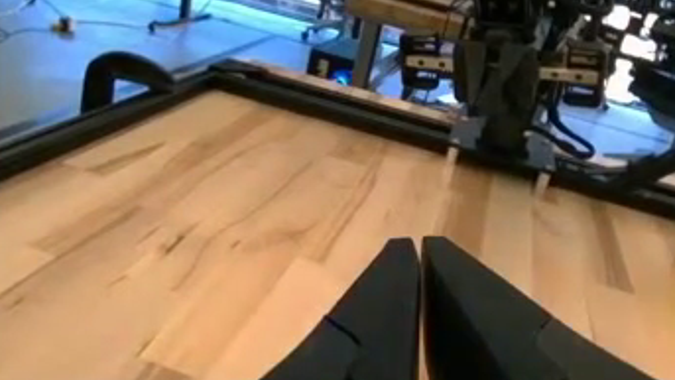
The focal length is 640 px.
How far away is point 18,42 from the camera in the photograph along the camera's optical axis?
3749mm

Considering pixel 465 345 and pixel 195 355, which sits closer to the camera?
pixel 465 345

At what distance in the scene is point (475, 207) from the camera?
62.4 cm

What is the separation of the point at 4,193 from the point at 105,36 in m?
3.93

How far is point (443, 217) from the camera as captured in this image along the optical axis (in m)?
0.59

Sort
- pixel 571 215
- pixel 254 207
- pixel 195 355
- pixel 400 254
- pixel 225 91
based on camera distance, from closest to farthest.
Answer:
pixel 400 254
pixel 195 355
pixel 254 207
pixel 571 215
pixel 225 91

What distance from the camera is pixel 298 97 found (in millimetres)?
794

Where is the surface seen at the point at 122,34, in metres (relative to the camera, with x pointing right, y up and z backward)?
(-1.365, 0.994, -4.055)

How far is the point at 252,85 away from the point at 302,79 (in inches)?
4.34

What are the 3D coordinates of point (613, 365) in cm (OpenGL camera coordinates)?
(2.8, -1.7, -6.3)

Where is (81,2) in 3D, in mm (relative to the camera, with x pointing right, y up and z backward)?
(-1826, 1339, -4534)

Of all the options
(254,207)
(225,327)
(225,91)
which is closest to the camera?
(225,327)

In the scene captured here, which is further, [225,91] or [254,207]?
[225,91]

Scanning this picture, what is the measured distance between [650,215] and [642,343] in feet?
0.97

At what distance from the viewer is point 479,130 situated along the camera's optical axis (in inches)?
30.09

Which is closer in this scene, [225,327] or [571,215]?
[225,327]

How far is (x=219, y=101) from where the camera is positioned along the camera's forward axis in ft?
2.52

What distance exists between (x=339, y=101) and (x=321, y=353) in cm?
76.9

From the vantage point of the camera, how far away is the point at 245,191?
55.6cm

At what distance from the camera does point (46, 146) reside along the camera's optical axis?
0.53m

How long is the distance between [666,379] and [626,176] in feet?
1.12

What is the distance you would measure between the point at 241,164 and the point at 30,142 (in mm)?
180

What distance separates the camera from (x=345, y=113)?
0.78m
